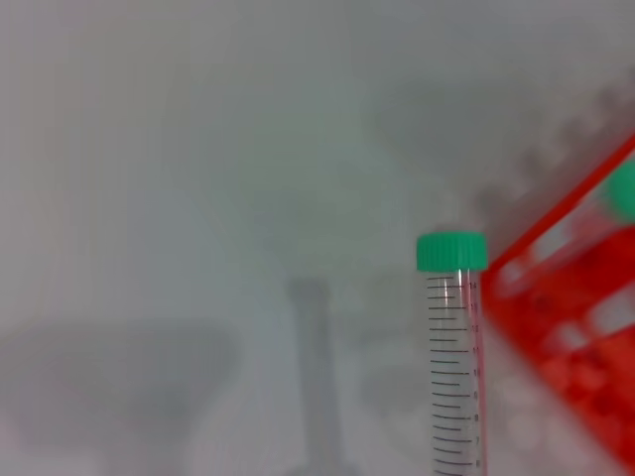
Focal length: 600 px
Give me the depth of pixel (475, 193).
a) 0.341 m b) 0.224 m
a
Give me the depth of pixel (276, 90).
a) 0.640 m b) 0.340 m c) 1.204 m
b
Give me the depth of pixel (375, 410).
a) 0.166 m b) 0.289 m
b
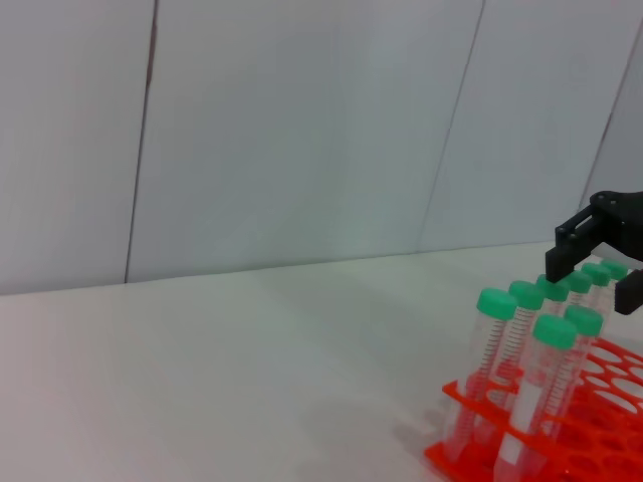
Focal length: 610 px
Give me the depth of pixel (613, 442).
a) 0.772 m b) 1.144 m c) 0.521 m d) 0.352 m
d
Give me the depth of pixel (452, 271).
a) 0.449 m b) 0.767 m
b
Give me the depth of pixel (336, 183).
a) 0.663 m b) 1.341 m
a
